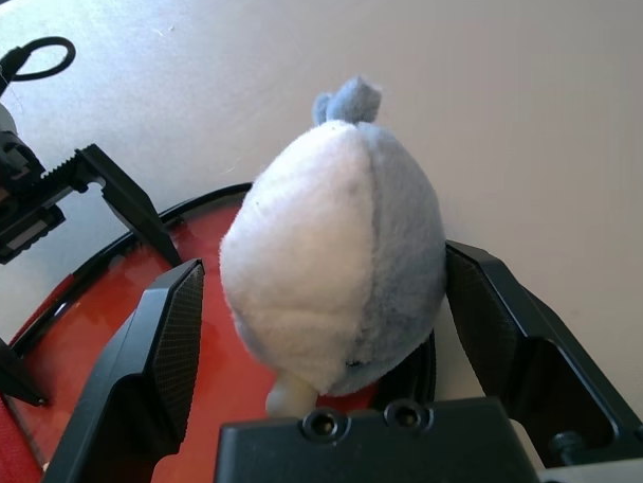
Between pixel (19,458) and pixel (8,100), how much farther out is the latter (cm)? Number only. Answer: 16.1
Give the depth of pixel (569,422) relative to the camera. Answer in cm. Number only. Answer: 7.9
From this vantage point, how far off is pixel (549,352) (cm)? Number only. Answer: 8.3
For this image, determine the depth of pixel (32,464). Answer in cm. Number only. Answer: 17.4
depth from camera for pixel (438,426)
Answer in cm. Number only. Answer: 6.4
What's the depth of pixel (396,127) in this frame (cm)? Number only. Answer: 25.6
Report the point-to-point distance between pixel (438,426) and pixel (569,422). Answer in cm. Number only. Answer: 3.3
